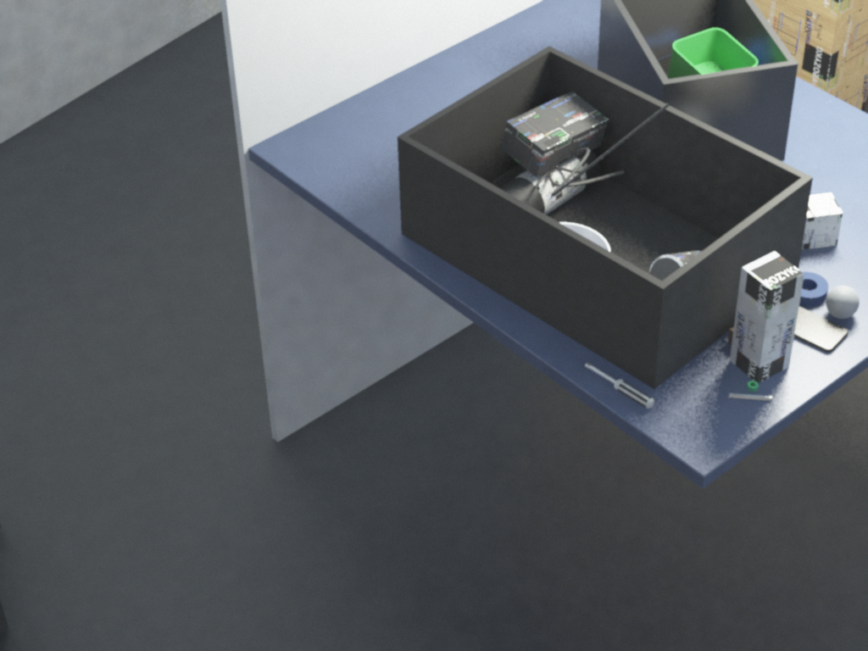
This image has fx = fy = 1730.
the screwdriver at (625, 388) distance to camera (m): 2.85
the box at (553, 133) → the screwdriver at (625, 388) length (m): 0.54
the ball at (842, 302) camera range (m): 2.95
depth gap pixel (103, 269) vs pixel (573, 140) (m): 1.27
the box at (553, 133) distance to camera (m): 3.13
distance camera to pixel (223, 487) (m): 3.84
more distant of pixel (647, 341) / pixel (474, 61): pixel (474, 61)
